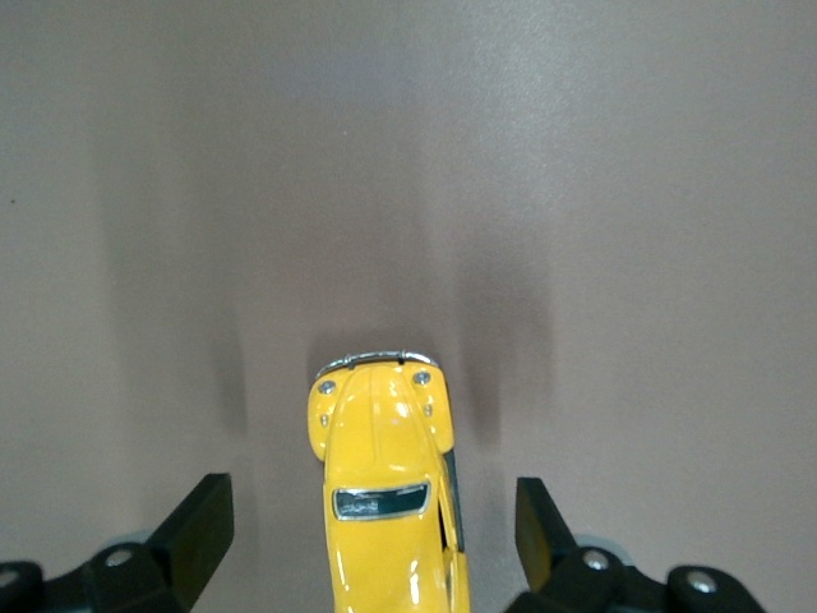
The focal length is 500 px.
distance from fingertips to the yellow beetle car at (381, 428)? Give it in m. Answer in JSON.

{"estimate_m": 0.031}

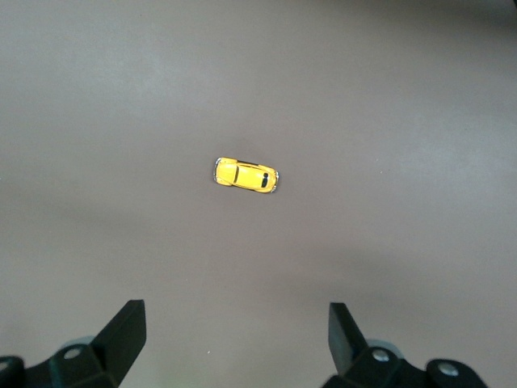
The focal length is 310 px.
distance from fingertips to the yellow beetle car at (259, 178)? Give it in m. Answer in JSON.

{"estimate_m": 0.384}

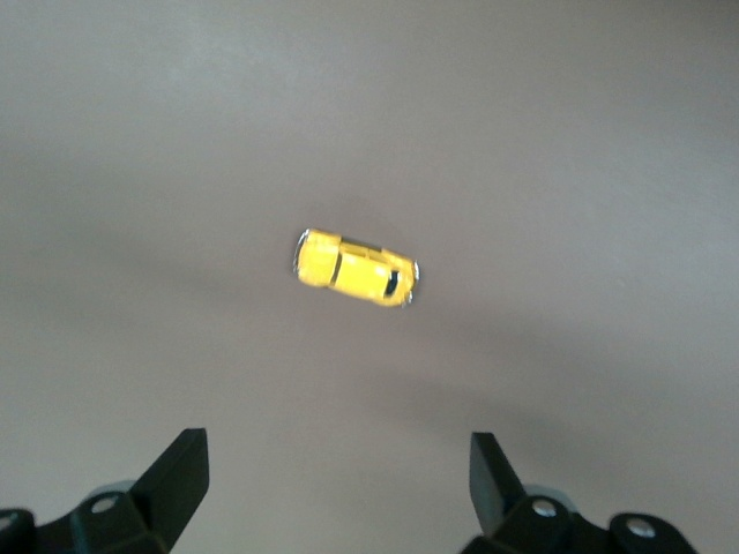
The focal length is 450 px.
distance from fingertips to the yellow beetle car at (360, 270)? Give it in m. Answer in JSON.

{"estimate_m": 0.229}

